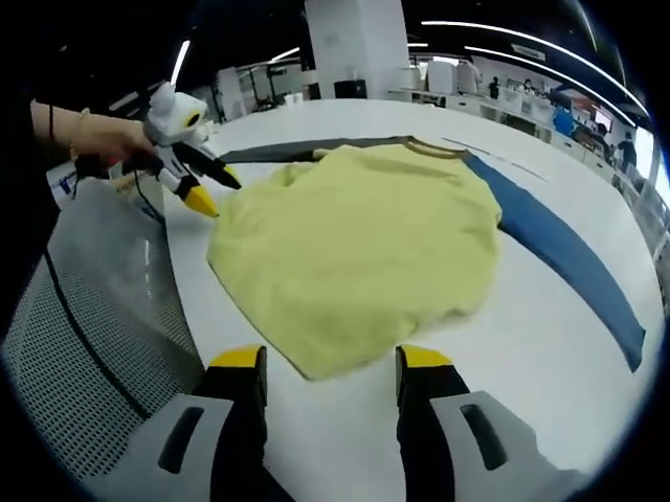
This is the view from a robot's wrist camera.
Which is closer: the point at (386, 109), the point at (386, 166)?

point at (386, 166)

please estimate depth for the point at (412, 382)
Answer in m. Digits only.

0.070

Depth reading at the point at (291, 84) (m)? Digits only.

4.357

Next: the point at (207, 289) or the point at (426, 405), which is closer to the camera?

point at (426, 405)

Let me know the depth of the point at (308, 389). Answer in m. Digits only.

0.116

